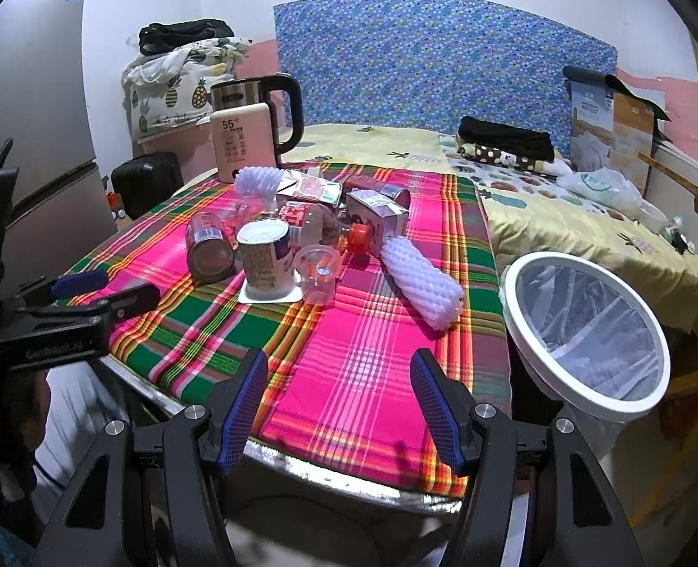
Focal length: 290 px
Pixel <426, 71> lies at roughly 114 cm from the camera.
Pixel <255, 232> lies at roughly 24 cm from the camera.
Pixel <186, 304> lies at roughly 25 cm from the camera.
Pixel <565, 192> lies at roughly 80 cm from the camera.
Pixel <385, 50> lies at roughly 112 cm from the camera.
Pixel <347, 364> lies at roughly 20 cm from the camera.
